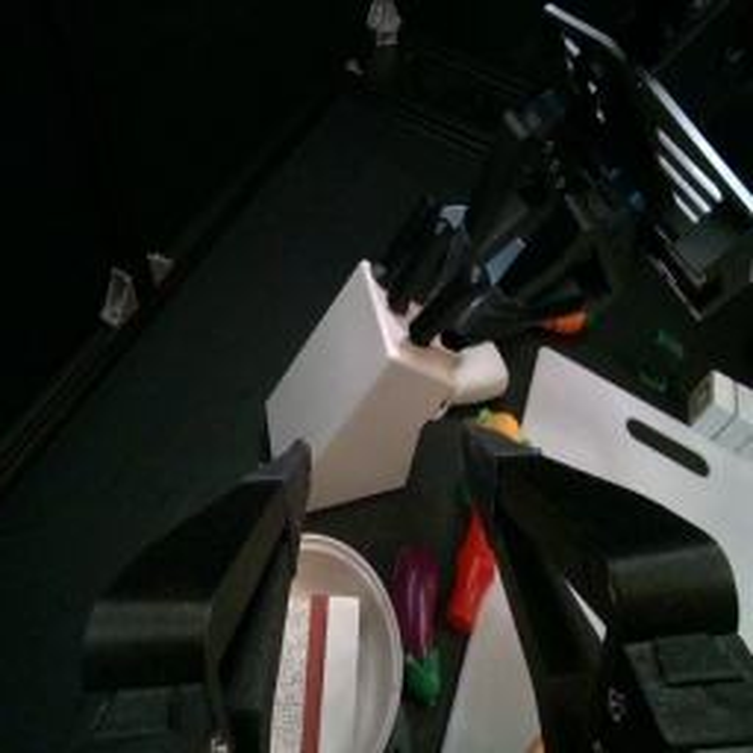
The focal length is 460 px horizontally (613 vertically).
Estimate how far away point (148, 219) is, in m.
0.424
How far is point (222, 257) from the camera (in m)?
0.490
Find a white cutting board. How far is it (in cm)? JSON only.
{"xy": [577, 416], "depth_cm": 44.9}
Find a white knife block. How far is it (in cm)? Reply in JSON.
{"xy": [360, 389], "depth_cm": 29.4}
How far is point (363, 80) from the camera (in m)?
0.683
